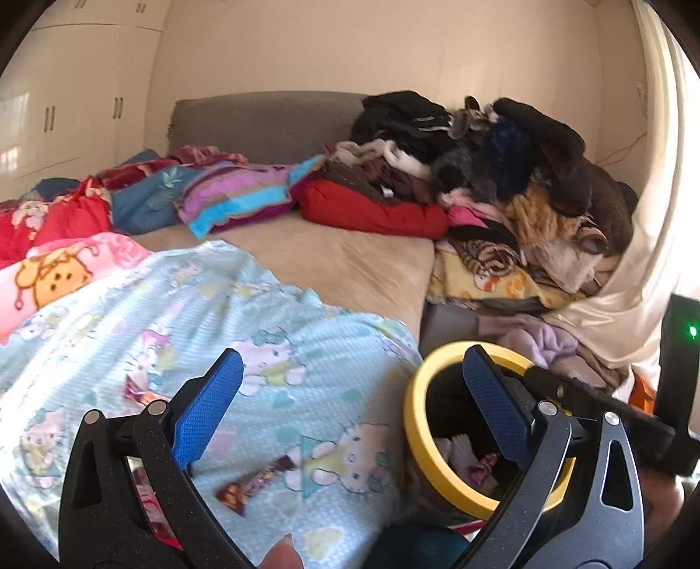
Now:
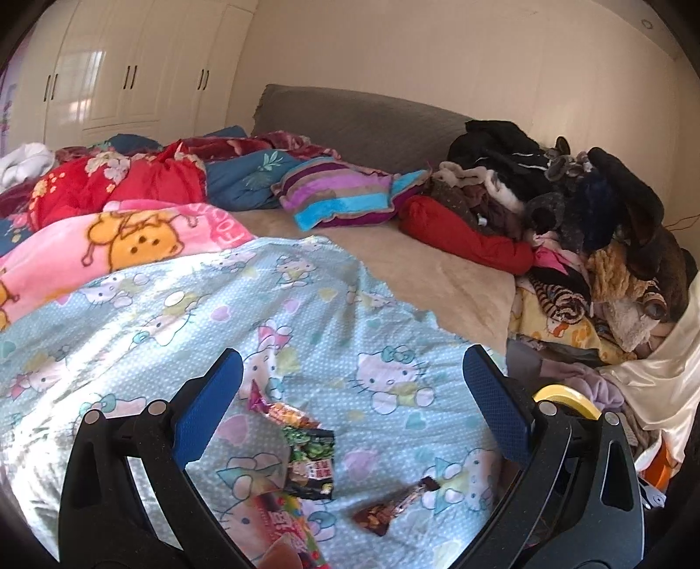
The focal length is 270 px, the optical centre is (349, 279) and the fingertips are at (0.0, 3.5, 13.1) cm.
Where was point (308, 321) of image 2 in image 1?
[188, 320]
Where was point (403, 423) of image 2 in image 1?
[269, 402]
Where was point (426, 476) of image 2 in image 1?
[284, 455]
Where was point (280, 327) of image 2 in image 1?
[162, 329]
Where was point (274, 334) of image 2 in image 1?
[157, 335]
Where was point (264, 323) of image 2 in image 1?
[148, 327]
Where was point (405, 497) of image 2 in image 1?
[256, 476]
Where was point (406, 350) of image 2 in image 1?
[279, 331]
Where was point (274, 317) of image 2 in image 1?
[157, 321]
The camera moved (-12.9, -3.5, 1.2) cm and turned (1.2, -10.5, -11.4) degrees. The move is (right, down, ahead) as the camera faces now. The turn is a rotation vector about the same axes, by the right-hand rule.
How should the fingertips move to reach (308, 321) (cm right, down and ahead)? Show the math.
In image 1: (188, 320)
Lens distortion: too large to triangulate
Estimated depth ≈ 38.7 cm
Right of the camera ≈ -6.1 cm
Down from the camera ≈ 6.2 cm
From the fingertips = (right, down, depth) − fingertips = (-6.1, 6.2, 38.7) − (0.0, 3.5, 13.1) = (-6.1, 2.7, 25.6) cm
Between the fingers? no
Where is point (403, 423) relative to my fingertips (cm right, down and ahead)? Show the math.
In image 1: (269, 402)
Lens distortion: too large to triangulate
Estimated depth ≈ 27.5 cm
Right of the camera ≈ 6.1 cm
Down from the camera ≈ 16.6 cm
From the fingertips = (right, down, depth) − fingertips = (6.1, 16.6, 27.5) − (0.0, 3.5, 13.1) = (6.1, 13.1, 14.4) cm
Between the fingers? no
